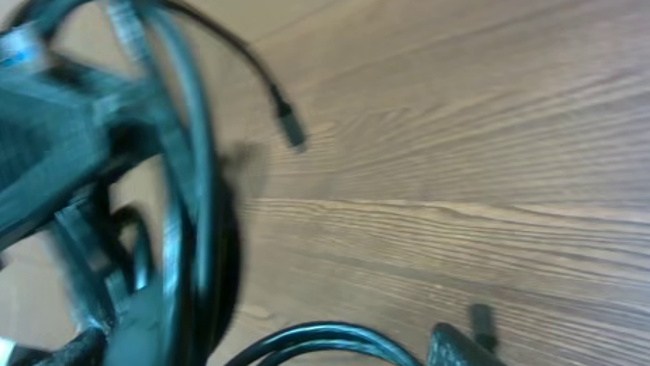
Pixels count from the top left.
From the viewpoint, the spot at pixel column 332, row 33 is farther than the spot at pixel column 614, row 297 by approximately 437mm.
Straight-line distance, the spot at pixel column 483, row 85 to the spot at pixel column 614, row 297: 245mm.
The camera's distance to the spot at pixel column 252, row 93 is greater than its distance to the spot at pixel column 486, row 263 by 506mm.
The straight-line distance between the spot at pixel column 94, row 240 and the spot at pixel column 252, row 93 is 831mm.
